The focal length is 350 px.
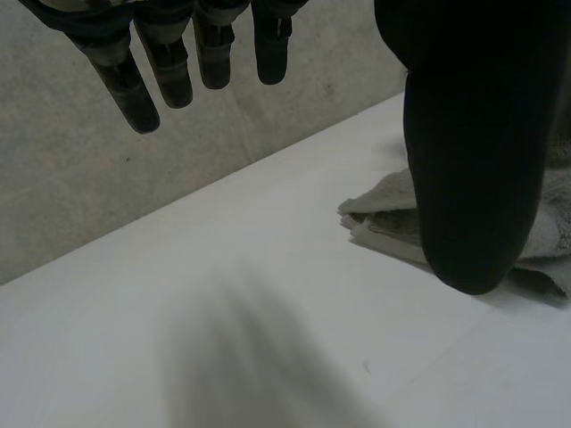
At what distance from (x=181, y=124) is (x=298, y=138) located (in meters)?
0.239

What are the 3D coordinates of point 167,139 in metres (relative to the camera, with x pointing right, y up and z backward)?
(-0.210, 0.137, -0.617)

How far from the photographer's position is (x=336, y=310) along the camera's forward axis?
0.328 meters

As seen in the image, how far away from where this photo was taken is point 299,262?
40.2 cm

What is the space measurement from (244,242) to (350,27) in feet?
1.739

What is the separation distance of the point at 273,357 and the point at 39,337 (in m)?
0.310

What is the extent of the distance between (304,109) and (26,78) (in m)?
0.470

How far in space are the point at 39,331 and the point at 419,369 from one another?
0.440 metres

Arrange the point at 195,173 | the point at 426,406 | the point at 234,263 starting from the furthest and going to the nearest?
the point at 195,173
the point at 234,263
the point at 426,406

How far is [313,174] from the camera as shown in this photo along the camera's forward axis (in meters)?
0.585

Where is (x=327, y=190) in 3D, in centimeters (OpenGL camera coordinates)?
(6.2, 4.0, -52.4)

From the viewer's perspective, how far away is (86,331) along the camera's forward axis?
0.405 m

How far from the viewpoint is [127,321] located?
400mm

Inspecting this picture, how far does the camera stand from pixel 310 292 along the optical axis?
359 mm

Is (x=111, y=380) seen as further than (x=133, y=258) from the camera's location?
No

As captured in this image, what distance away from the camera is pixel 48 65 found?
513mm

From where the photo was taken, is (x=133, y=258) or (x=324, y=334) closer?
(x=324, y=334)

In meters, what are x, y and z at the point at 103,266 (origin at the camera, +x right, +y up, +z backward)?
(-0.273, -0.074, -0.522)

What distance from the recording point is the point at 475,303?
0.964ft

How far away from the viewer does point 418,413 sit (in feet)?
0.770

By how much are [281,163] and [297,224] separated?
0.219 m

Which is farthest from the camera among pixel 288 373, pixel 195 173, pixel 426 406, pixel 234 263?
pixel 195 173

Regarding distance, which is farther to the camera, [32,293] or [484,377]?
[32,293]
